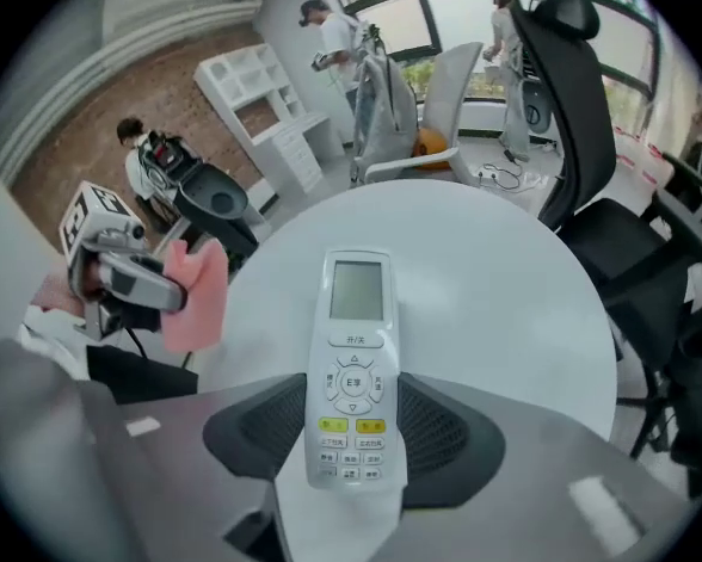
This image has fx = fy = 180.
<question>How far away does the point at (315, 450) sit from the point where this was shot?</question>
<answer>8.5 centimetres</answer>
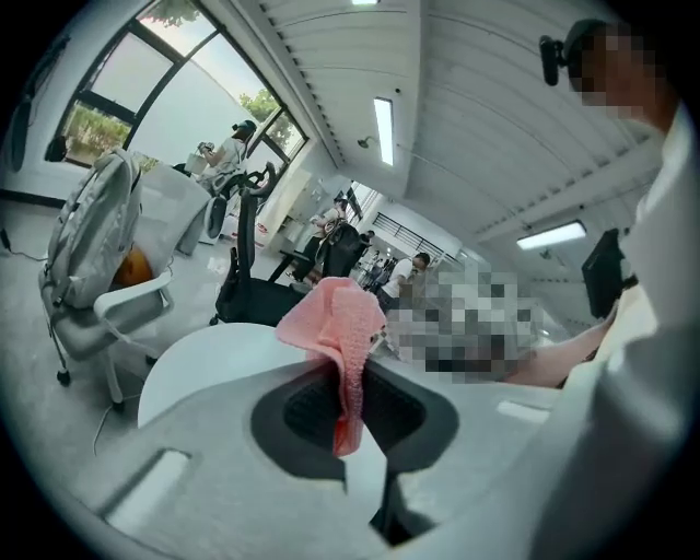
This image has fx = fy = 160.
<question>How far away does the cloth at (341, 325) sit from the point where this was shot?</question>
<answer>9.7 centimetres</answer>
